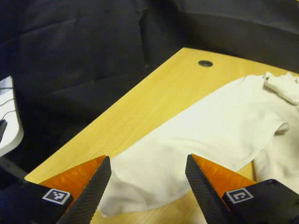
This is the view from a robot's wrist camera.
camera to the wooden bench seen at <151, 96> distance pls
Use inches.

Roughly 14.6 inches.

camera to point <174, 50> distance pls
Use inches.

Roughly 28.5 inches.

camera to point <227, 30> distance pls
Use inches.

Roughly 19.9 inches.

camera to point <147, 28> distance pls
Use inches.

Roughly 26.3 inches.

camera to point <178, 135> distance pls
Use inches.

Roughly 10.7 inches.

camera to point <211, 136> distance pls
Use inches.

Roughly 10.5 inches.

